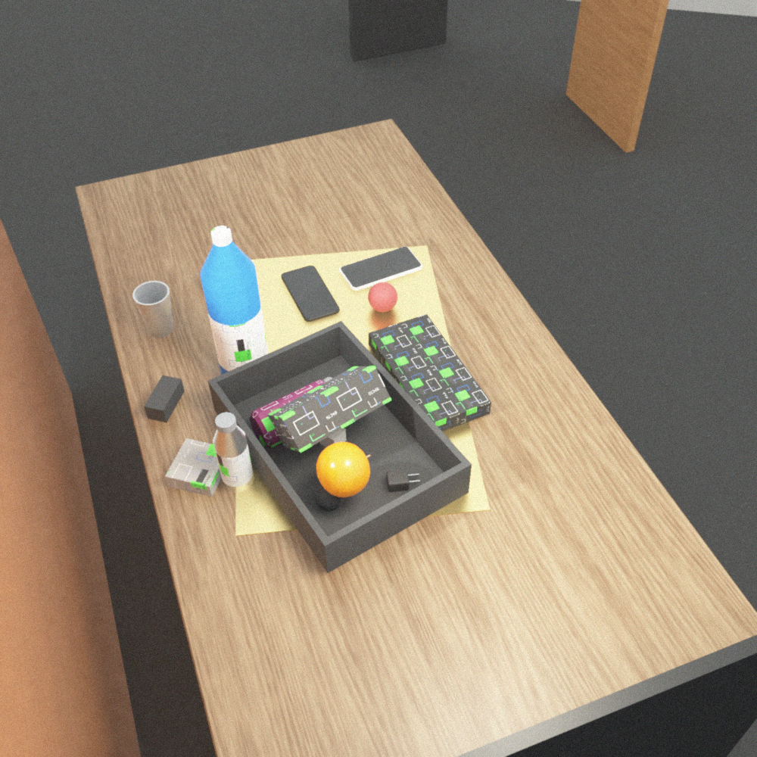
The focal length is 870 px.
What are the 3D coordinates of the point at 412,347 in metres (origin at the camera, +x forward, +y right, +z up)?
(1.555, 0.061, 0.055)

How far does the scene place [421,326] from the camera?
159.1 cm

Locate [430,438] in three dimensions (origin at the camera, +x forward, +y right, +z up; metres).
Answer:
(1.394, 0.083, -0.096)

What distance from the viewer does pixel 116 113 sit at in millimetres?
3375

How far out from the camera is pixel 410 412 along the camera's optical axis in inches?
55.81

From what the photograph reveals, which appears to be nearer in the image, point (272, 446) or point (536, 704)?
point (536, 704)

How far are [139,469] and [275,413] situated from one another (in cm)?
96.6

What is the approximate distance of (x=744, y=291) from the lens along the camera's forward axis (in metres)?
2.645

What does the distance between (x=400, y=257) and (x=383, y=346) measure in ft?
0.920

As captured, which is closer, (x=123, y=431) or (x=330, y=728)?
(x=330, y=728)

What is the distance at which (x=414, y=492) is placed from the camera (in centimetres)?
129.2

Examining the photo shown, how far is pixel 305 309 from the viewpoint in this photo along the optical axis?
5.452ft

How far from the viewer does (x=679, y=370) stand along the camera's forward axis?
2425mm

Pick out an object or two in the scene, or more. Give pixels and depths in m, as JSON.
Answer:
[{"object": "phone", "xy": [309, 293], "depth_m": 1.692}]

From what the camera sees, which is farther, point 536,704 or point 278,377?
point 278,377

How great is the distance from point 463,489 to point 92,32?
130.20 inches

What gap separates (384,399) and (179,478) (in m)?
0.345

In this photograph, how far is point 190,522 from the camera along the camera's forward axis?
1352 mm
